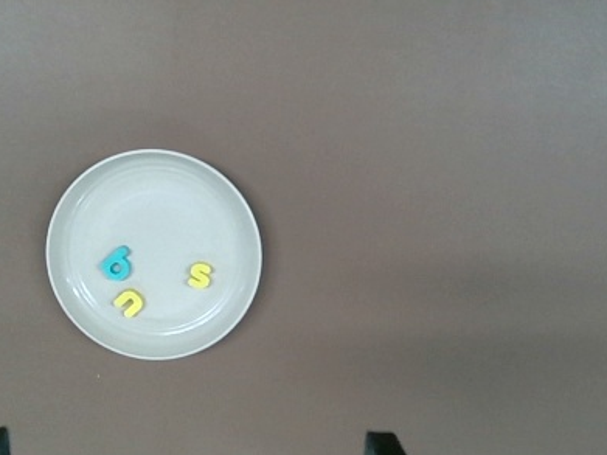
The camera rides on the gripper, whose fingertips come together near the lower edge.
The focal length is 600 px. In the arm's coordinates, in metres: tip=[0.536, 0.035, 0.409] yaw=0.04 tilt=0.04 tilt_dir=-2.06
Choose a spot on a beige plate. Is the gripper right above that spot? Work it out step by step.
Beige plate: pixel (180, 194)
Where the gripper would land: (225, 225)
Offset right in the picture ≈ -0.041 m
Offset up in the picture ≈ 0.029 m
Picture right, in the arm's axes = (cos(yaw), sin(yaw)) = (cos(0.04), sin(0.04)) = (0.999, 0.040)
Picture up, in the arm's axes = (-sin(yaw), cos(yaw)) = (-0.040, 0.999)
Move = offset right × picture right + offset up × picture up = -0.041 × (0.999, 0.040) + 0.029 × (-0.040, 0.999) = (-0.042, 0.027) m
Target = tip + move = (0.536, 0.035) + (-0.042, 0.027) = (0.494, 0.062) m
Length of the move = √((-0.042)² + 0.027²) = 0.050 m
Lined up (within 0.02 m)? 0.050 ≥ 0.02, so no
